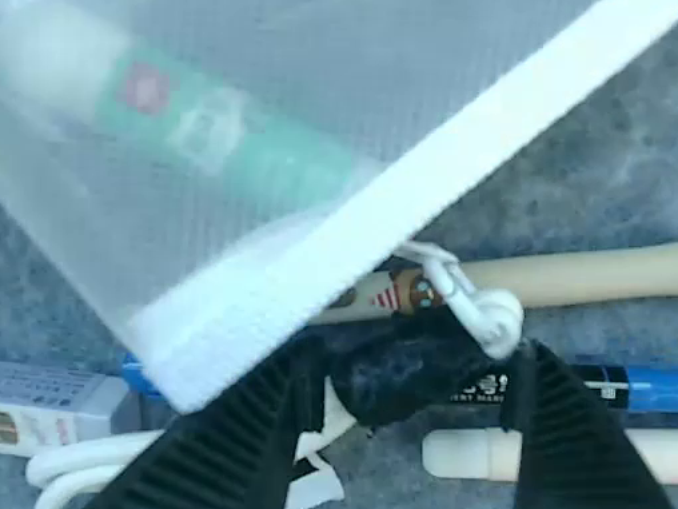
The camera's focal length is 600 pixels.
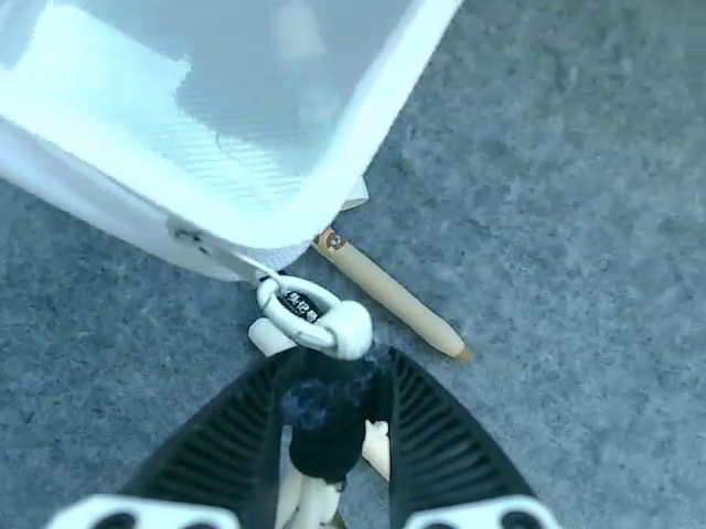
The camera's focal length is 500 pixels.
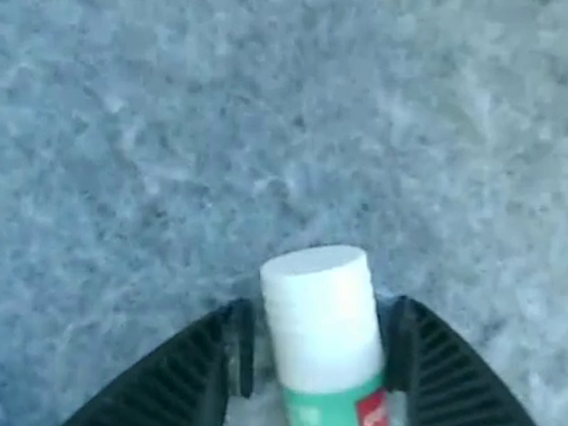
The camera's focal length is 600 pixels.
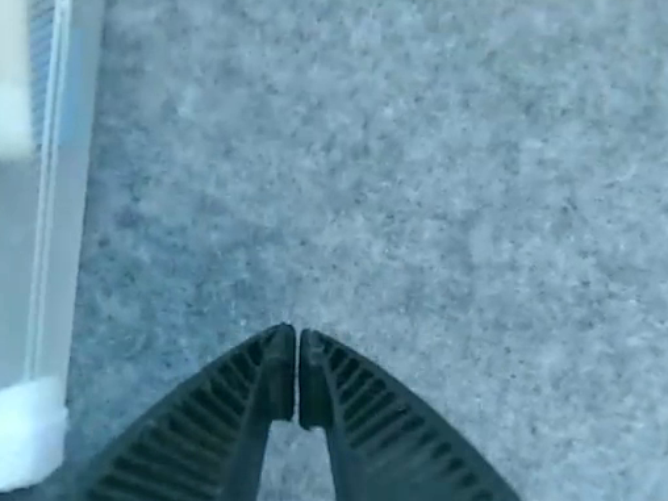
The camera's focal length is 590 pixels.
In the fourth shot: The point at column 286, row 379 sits 11.4 centimeters from the camera.
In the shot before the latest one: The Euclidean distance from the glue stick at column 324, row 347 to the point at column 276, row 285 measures 1.5 centimeters.
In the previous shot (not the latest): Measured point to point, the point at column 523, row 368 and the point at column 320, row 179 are 6.1 centimeters apart.
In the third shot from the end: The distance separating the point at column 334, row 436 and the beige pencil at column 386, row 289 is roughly 9.4 centimeters.
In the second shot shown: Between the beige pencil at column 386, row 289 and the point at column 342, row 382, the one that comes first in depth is the point at column 342, row 382.
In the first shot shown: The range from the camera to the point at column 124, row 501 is 8.5 centimeters.
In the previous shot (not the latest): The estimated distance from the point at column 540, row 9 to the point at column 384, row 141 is 4.0 centimeters.
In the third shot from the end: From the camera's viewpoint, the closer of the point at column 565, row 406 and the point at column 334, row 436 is the point at column 334, row 436.
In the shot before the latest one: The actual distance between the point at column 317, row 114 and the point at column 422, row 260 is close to 3.8 centimeters.
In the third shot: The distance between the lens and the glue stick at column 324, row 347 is 11.6 centimeters.
